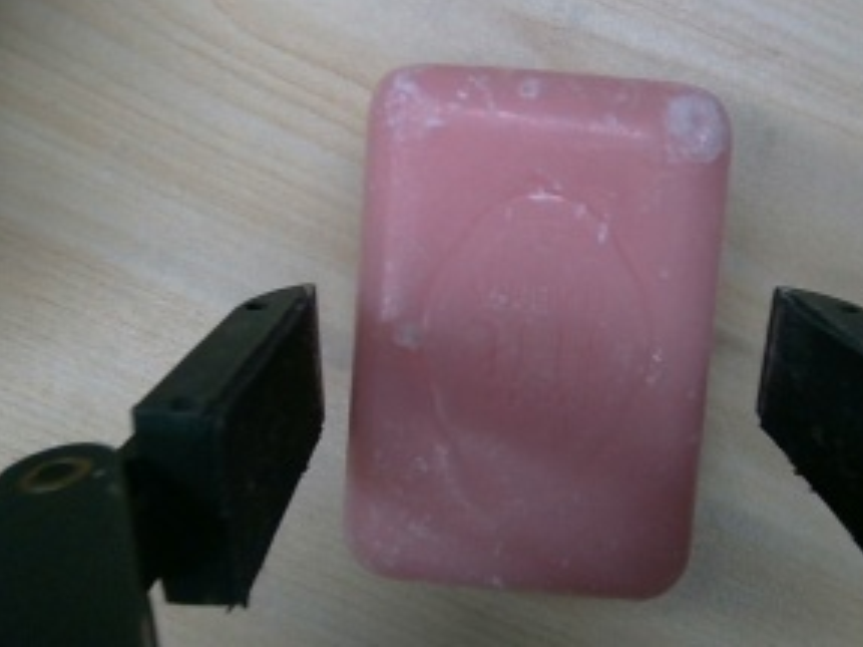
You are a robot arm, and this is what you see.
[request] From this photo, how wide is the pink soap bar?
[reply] My estimate is 52 mm.
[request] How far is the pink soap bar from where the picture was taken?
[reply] The depth is 93 mm.
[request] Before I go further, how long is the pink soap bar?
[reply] Looks like 75 mm.
